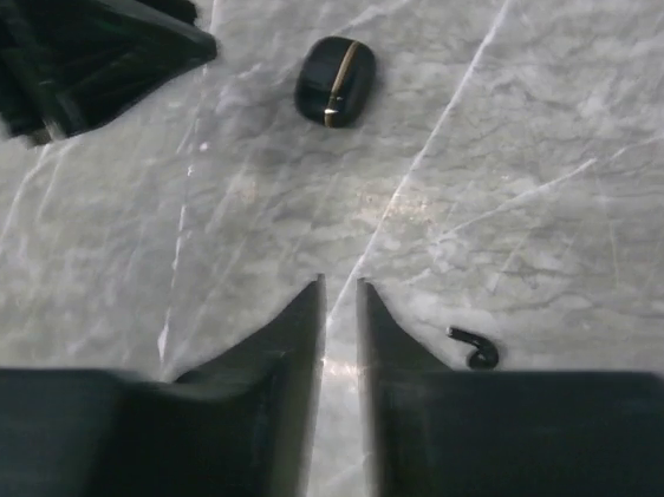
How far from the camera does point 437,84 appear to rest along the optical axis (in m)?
0.27

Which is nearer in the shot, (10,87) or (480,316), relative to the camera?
(10,87)

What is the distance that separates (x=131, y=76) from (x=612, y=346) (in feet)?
0.88

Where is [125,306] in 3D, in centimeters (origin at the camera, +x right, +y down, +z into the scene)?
(-15.0, 4.2, 34.7)

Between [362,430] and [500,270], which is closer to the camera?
[500,270]

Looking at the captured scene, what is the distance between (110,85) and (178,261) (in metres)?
0.14

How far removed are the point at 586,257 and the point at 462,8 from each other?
0.16m

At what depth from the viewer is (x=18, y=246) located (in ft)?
1.28

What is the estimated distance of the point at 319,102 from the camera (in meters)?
0.27

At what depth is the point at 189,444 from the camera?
0.05 meters

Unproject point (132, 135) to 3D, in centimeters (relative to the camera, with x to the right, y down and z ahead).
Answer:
(-14.9, -8.5, 35.2)

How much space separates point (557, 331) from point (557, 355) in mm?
13

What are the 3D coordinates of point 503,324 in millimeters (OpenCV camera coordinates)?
(94, 41, 249)

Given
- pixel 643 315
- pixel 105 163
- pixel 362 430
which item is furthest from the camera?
pixel 105 163

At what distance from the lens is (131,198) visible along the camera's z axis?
349 mm

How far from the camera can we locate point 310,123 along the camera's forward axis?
0.30m

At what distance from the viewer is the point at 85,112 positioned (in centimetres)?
21.0

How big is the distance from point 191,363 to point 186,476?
0.944 feet

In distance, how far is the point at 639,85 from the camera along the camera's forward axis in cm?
22.9

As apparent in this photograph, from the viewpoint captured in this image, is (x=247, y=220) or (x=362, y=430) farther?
(x=247, y=220)

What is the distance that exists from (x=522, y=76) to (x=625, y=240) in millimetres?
105

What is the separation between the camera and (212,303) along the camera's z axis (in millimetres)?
319

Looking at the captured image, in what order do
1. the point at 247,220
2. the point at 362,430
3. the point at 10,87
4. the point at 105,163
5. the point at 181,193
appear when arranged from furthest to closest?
the point at 105,163
the point at 181,193
the point at 247,220
the point at 362,430
the point at 10,87
